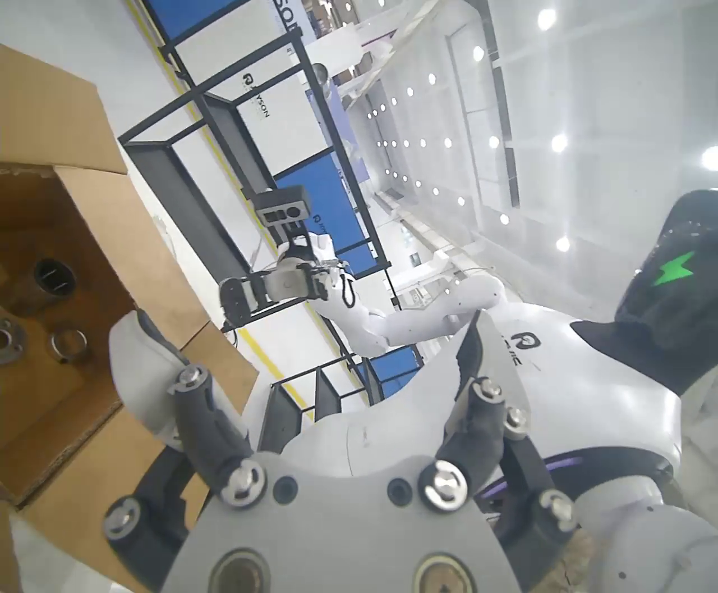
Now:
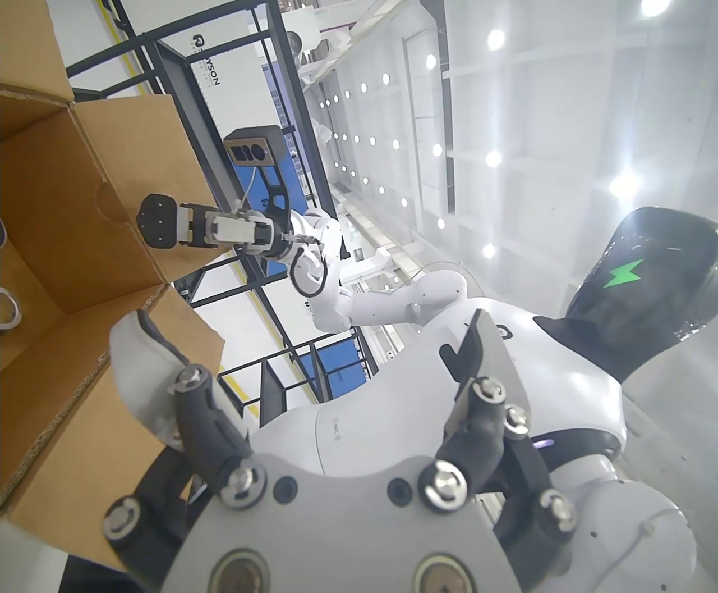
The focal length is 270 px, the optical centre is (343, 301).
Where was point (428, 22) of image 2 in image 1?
[471, 14]
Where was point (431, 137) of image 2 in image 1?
[485, 130]
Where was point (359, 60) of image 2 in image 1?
[403, 66]
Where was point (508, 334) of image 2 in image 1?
[535, 343]
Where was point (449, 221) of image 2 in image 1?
[513, 216]
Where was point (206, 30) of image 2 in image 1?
[253, 70]
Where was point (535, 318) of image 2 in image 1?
[574, 323]
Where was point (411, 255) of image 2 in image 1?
[472, 256]
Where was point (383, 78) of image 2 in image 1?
[429, 79]
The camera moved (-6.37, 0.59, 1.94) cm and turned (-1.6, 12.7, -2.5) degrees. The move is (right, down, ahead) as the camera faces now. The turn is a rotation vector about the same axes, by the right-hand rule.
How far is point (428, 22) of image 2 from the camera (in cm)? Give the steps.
Match in image 1: (471, 14)
Lens distortion: too large to triangulate
Estimated depth ≈ 392.8 cm
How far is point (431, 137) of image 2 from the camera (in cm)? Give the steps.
Match in image 1: (485, 130)
Lens distortion: small
Corrected for the turn = (485, 130) rotated by (1.6, -12.7, 2.5) degrees = (424, 140)
Parallax in x = 424 − 431 = -7 px, too small to triangulate
Estimated depth ≈ 498.6 cm
